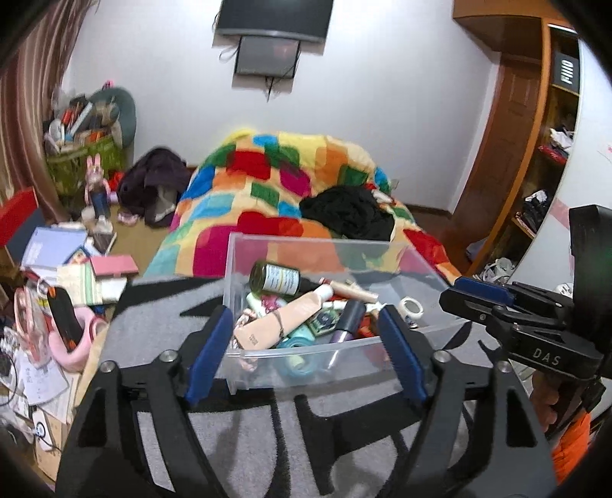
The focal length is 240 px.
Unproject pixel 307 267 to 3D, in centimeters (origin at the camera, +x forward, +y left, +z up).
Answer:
(31.1, -0.1, -2.6)

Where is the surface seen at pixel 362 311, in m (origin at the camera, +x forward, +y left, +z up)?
(0.247, -0.062, -0.070)

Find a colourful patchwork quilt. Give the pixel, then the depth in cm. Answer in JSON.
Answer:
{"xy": [291, 192], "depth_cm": 80.3}

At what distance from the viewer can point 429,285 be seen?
0.283 meters

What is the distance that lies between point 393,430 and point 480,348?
204 millimetres

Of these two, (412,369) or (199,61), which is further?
(199,61)

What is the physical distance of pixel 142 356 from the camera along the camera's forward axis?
17.7 cm

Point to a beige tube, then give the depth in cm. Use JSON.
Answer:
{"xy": [283, 320], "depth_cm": 23.1}

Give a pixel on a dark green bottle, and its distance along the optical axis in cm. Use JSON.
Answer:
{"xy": [279, 278], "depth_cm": 26.5}

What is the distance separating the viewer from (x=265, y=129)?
1.528m

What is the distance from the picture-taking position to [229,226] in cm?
50.5

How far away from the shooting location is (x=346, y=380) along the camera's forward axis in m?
0.208

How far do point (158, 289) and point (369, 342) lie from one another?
0.262 meters

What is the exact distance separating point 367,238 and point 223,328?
25.63 inches

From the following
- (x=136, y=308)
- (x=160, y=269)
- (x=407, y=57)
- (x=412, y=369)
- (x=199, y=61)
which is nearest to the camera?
(x=412, y=369)

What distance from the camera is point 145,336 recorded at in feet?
0.648

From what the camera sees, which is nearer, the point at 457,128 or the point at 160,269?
the point at 160,269

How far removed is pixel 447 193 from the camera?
2.175 metres

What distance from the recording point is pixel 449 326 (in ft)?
0.646

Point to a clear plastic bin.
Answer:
[329,354]

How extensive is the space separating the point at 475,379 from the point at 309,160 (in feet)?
2.945
